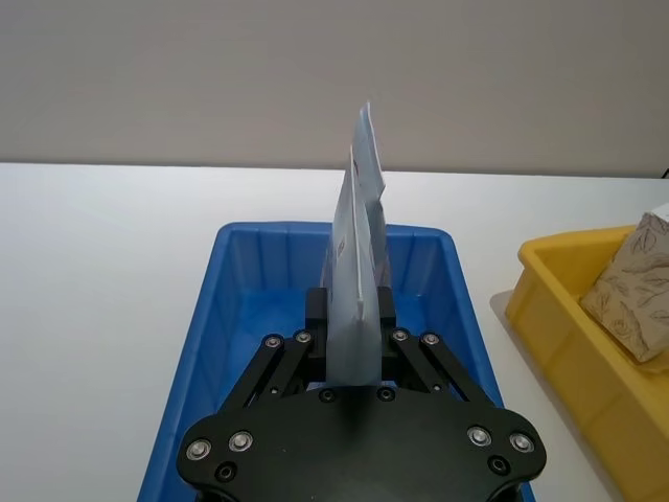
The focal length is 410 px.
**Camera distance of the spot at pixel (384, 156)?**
53.6 cm

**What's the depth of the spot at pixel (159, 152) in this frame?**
50.9 cm

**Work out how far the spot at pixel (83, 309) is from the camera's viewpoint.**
35.7 cm

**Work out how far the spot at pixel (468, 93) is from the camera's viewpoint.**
47.0 cm

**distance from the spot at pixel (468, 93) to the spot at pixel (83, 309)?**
45.5 cm

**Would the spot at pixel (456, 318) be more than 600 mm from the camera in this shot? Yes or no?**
No

